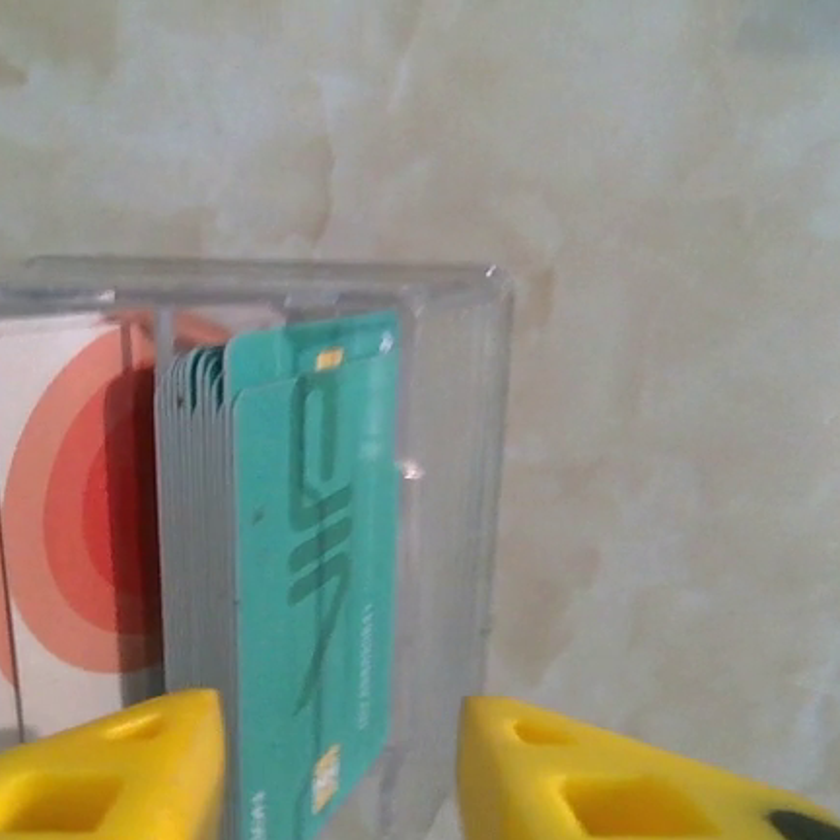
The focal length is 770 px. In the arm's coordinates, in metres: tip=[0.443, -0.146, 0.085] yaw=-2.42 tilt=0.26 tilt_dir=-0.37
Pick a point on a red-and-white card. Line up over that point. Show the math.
Red-and-white card: pixel (67, 525)
Spot straight below the gripper: (370, 596)
Gap right in the picture: about -0.037 m
Gap up in the picture: about 0.023 m
Picture right, in the arm's axes = (cos(yaw), sin(yaw)) = (cos(-2.42), sin(-2.42)) = (-0.751, -0.661)
Picture up, in the arm's axes = (-sin(yaw), cos(yaw)) = (0.661, -0.751)
Move = gap right * picture right + gap up * picture up = -0.037 * (-0.751, -0.661) + 0.023 * (0.661, -0.751) = (0.043, 0.007) m
New position = tip + move = (0.443, -0.146) + (0.043, 0.007) = (0.486, -0.139) m
Distance to move = sqrt(0.043^2 + 0.007^2) = 0.044 m
Lined up already (within 0.02 m)? 0.044 >= 0.02, so no
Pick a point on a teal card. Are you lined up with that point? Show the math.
Teal card: pixel (310, 545)
Spot straight below the gripper: (370, 596)
Gap right in the picture: about -0.008 m
Gap up in the picture: about 0.015 m
Picture right, in the arm's axes = (cos(yaw), sin(yaw)) = (cos(-2.42), sin(-2.42)) = (-0.751, -0.661)
Picture up, in the arm's axes = (-sin(yaw), cos(yaw)) = (0.661, -0.751)
Move = gap right * picture right + gap up * picture up = -0.008 * (-0.751, -0.661) + 0.015 * (0.661, -0.751) = (0.016, -0.006) m
New position = tip + move = (0.443, -0.146) + (0.016, -0.006) = (0.459, -0.152) m
Distance to move = sqrt(0.016^2 + (-0.006)^2) = 0.017 m
Lined up (within 0.02 m)? 0.017 < 0.02, so yes
